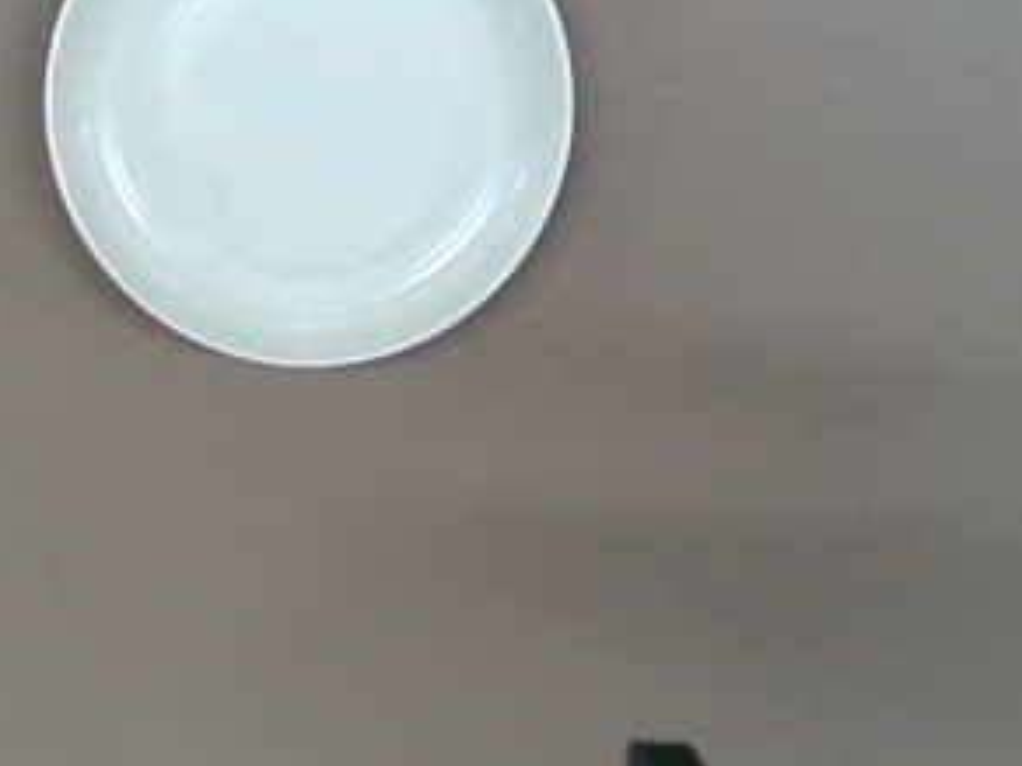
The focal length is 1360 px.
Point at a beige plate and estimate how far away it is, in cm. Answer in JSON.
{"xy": [309, 103], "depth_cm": 52.9}
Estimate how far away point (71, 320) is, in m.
0.550
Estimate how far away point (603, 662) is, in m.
0.583
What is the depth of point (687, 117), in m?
0.537
